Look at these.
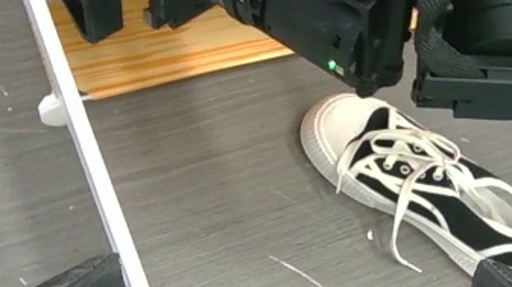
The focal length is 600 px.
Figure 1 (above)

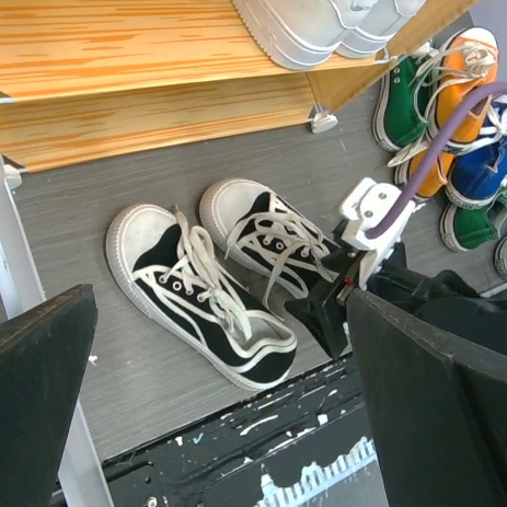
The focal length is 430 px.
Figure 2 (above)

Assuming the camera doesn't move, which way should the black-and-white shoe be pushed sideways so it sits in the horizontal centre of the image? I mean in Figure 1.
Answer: Left
